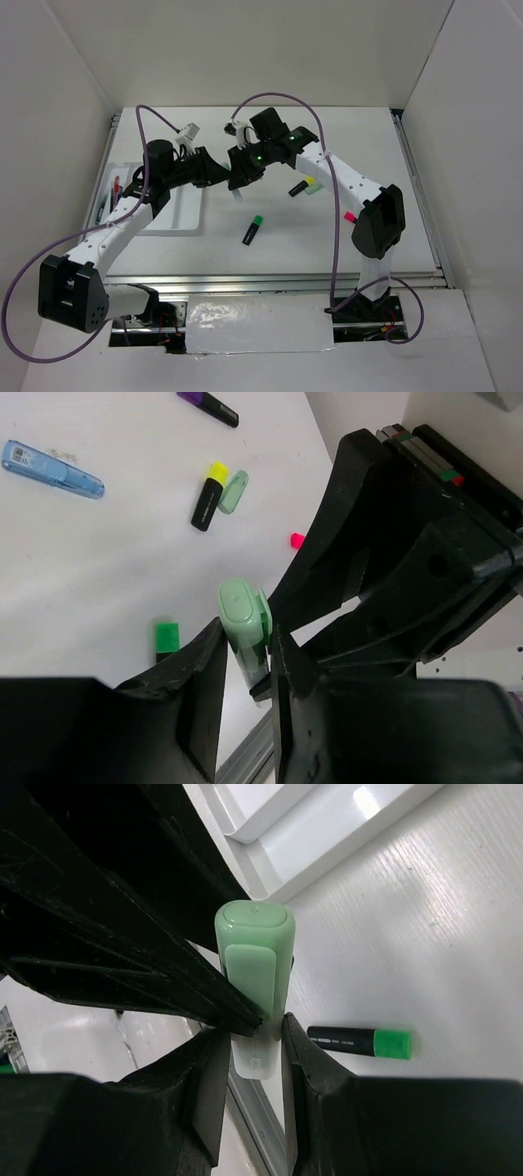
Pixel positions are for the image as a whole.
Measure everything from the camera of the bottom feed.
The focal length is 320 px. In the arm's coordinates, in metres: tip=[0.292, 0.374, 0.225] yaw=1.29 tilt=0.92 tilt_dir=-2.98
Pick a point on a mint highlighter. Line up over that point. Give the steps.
Mint highlighter: at (253, 960)
Going straight down, the gripper lands at: (362, 985)
Error right in the picture ≈ 0.027 m, ignoring height (the point only appears left of the landing spot because of the viewpoint)
Error up in the picture ≈ 0.028 m
Picture right, in the arm's axes = (cos(yaw), sin(yaw)) = (cos(1.29), sin(1.29)) = (0.277, 0.961)
Picture up, in the arm's axes = (-sin(yaw), cos(yaw)) = (-0.961, 0.277)
Move = error right · picture right + error up · picture up = 0.027 · (0.277, 0.961) + 0.028 · (-0.961, 0.277) = (-0.019, 0.034) m
New position = tip + move = (0.292, 0.374) + (-0.019, 0.034) = (0.273, 0.408) m
Distance to move = √((-0.019)² + 0.034²) = 0.039 m
Lined up before moving (within 0.02 m)? 0.039 ≥ 0.02, so no
